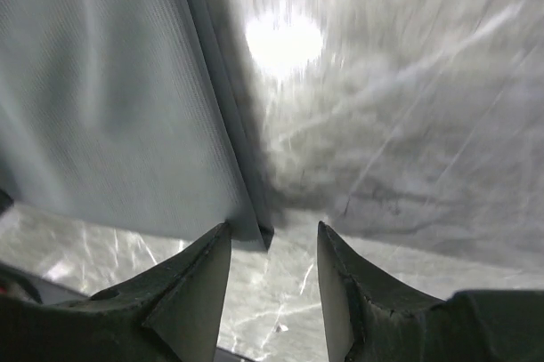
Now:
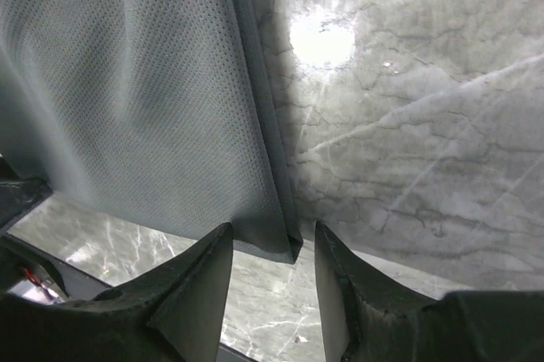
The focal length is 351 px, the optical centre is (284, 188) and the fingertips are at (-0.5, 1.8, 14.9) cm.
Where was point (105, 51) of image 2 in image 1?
[71, 61]
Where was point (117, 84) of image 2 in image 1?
[84, 93]
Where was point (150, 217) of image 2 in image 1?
[125, 220]
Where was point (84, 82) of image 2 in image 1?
[51, 91]
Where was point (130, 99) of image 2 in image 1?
[99, 106]
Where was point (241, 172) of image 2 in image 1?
[210, 169]
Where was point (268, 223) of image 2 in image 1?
[240, 216]
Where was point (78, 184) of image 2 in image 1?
[51, 193]
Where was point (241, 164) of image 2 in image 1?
[210, 162]
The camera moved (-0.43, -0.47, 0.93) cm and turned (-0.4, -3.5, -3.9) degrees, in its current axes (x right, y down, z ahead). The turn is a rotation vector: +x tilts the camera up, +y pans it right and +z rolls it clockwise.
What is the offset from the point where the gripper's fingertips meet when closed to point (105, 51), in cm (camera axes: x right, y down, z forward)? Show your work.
In image 1: (71, 61)
Lens distortion: small
With the camera's turn undone = (71, 61) rotated by (0.4, 3.5, 3.9) degrees = (108, 49)
Parallax in x = 108 - 105 = 3 px, too small to triangulate
Depth by eye ≈ 13.3 cm
Right of the camera ≈ -6.9 cm
Down from the camera ≈ -5.3 cm
From the fingertips = (right, down, depth) - fingertips = (-6.9, -5.3, 13.3) - (-0.5, 1.8, 14.9) = (-6.4, -7.1, -1.6) cm
Would closing now pinch that exact spot? no
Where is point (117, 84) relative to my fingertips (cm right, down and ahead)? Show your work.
In image 1: (84, 93)
Lens distortion: small
With the camera's turn undone = (84, 93) rotated by (0.4, 3.5, 3.9) degrees = (118, 81)
Parallax in y = 81 - 84 = -3 px, too small to triangulate
Depth by eye ≈ 14.0 cm
Right of the camera = (x - centre x) * depth / focal length = (117 - 284) * 14.0 / 351 = -6.7 cm
Down from the camera = (y - centre y) * depth / focal length = (84 - 188) * 14.0 / 351 = -4.1 cm
From the fingertips = (right, down, depth) - fingertips = (-6.7, -4.1, 14.0) - (-0.5, 1.8, 14.9) = (-6.2, -5.9, -0.9) cm
Would closing now pinch that exact spot? no
